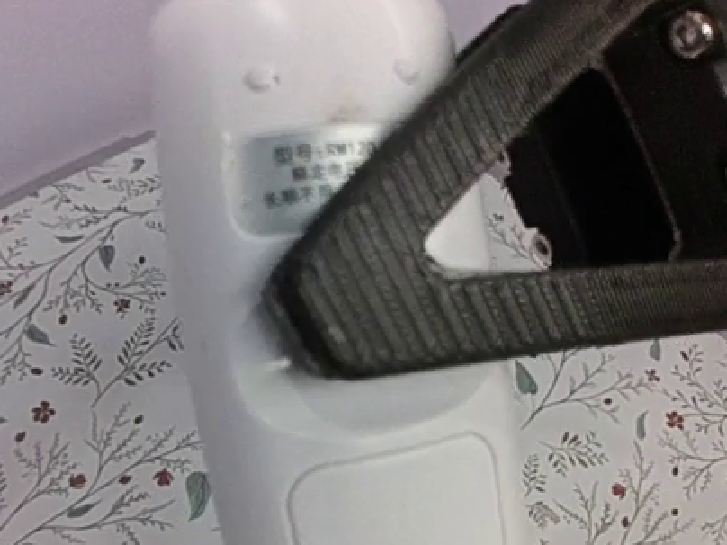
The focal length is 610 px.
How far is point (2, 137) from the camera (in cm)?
47.5
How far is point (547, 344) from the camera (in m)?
0.07
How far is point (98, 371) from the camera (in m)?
0.40
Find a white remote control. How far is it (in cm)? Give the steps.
Position in the image: (375, 526)
Edges: (198, 415), (499, 363)
Apparent size = sqrt((499 - 198)**2 + (415 - 363)**2) = 305 px
Physical size ~ 3.9 cm
Distance = focal length * physical size / apparent size = 610 * 3.9 / 305 = 7.8 cm
